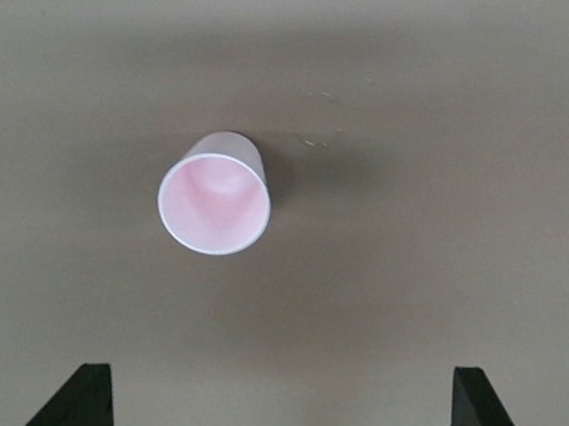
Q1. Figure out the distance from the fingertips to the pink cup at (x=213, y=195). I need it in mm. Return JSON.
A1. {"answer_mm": 315}

